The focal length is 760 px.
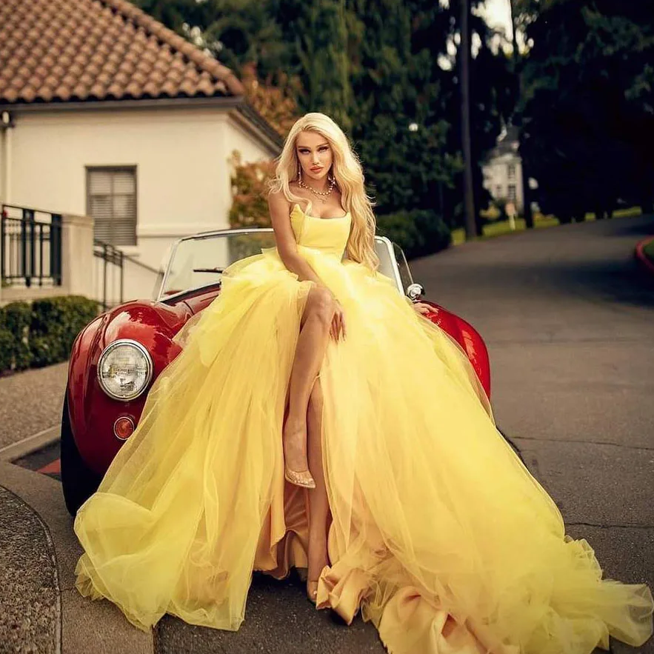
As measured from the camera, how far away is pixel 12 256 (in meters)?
10.0

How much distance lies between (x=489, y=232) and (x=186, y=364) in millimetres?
39184

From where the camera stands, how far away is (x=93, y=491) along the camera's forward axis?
3.61 m

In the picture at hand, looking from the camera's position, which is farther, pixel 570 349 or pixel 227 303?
pixel 570 349

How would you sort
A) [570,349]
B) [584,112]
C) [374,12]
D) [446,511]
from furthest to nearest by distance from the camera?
[374,12], [584,112], [570,349], [446,511]

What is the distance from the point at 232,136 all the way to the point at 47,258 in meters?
5.51

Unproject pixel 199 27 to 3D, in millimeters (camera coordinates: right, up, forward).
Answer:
(-6090, 14304, 36360)

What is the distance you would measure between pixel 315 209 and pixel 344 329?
60 cm

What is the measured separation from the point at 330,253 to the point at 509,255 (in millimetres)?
22856

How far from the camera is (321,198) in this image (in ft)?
10.9

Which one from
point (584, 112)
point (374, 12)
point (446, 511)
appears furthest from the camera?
point (374, 12)

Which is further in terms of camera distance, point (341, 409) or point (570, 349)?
point (570, 349)

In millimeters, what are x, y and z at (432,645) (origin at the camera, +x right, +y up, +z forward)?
(327, -984, 2348)

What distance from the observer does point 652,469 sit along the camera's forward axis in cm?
460

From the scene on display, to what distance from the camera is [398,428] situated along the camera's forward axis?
111 inches

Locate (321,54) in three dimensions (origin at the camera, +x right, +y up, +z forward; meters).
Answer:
(-0.20, 9.23, 25.77)

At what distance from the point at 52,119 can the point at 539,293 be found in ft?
33.5

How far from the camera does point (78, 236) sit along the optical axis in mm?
10980

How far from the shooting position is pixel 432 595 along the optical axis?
8.41ft

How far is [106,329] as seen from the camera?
11.6ft

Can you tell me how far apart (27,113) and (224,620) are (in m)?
14.3

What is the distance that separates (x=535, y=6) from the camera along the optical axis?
1284 cm

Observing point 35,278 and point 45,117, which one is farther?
point 45,117
